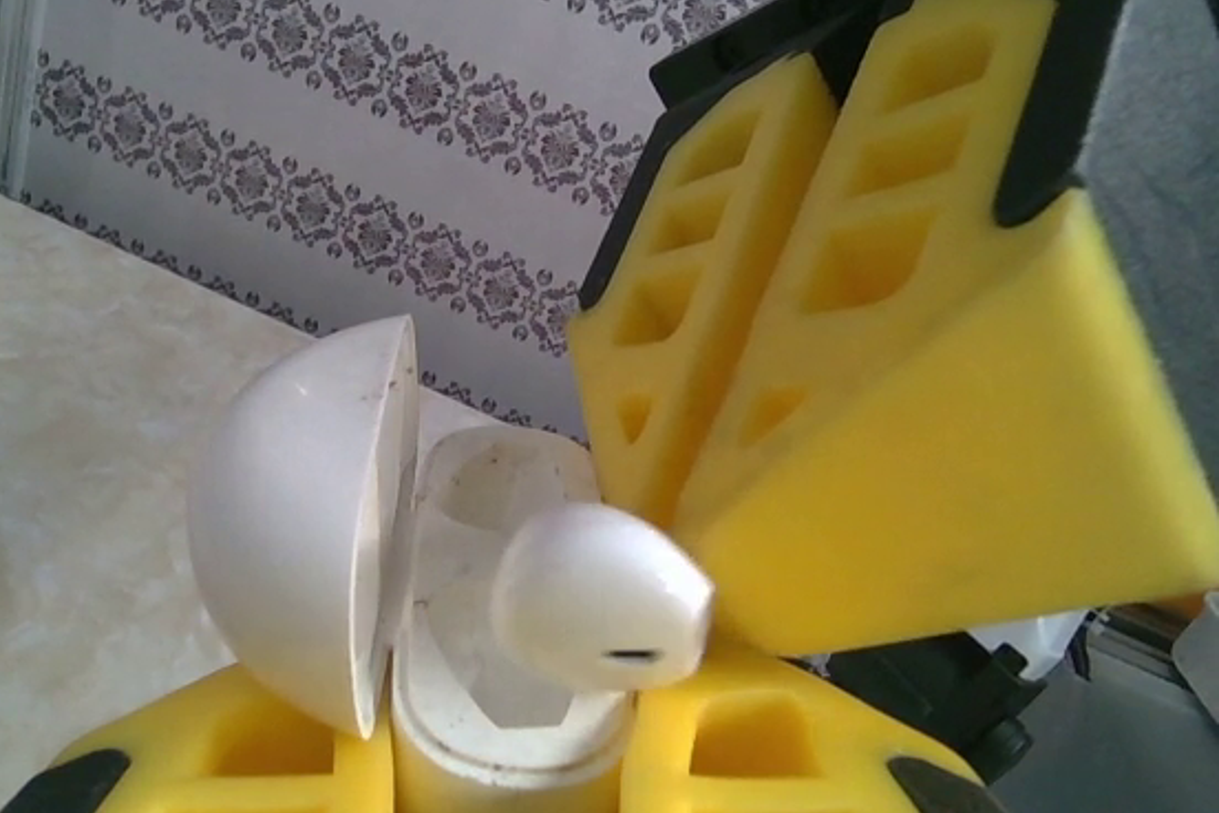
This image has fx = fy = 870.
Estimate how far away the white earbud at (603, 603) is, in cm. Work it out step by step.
Real size ~ 1.7 cm
Opposite edges: (504, 553), (703, 653)
Size in pixels = sqrt((703 - 504)**2 + (653 - 553)**2) = 223 px
Depth = focal length * real size / size in pixels = 870 * 1.7 / 223 = 6.6 cm
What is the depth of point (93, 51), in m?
0.74
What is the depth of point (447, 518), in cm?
8.5
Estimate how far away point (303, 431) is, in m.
0.07
